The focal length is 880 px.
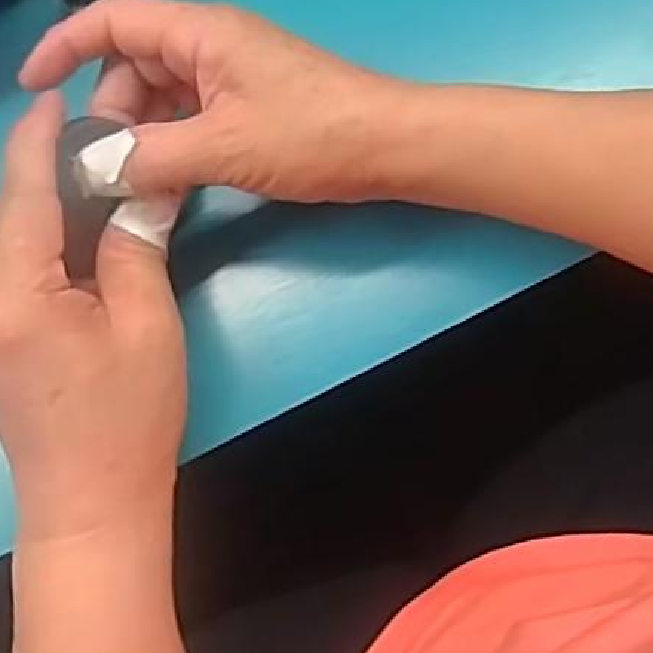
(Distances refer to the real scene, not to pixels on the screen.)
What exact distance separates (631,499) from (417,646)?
0.150m

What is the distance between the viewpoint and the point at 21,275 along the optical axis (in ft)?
0.957

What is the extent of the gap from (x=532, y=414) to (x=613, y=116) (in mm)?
292

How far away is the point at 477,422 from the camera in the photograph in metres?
0.568

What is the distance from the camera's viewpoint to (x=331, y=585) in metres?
0.587

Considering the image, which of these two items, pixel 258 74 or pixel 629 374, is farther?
pixel 629 374

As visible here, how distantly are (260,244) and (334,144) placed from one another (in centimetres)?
8.6

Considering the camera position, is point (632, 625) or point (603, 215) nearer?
point (603, 215)

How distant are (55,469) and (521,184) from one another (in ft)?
0.595

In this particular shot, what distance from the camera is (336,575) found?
58.7 cm

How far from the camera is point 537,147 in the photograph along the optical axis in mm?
296

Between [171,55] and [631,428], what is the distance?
34.3cm

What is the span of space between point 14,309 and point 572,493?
365mm

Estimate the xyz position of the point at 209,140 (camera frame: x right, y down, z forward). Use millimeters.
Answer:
(-39, -64, 299)

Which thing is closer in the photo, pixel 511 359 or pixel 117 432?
pixel 117 432

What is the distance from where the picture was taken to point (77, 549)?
0.303 meters

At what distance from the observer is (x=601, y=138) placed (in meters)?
0.292

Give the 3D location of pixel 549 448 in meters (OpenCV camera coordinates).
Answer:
(0.138, 0.073, 0.545)

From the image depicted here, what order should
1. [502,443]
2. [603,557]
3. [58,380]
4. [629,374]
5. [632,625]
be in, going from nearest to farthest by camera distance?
[58,380] < [632,625] < [603,557] < [629,374] < [502,443]

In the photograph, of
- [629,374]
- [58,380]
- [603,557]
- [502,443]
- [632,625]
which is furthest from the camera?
[502,443]

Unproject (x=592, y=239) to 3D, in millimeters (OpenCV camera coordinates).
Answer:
(100, -32, 320)

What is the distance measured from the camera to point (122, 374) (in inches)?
11.78

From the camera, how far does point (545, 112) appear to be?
0.288m
